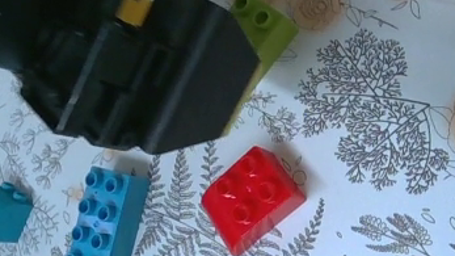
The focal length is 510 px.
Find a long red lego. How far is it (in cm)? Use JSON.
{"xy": [253, 196], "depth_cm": 24.2}
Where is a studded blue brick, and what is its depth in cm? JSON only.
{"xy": [104, 233], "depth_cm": 28.7}
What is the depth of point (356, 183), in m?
0.237
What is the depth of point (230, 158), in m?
0.276
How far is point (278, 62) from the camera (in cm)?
27.1
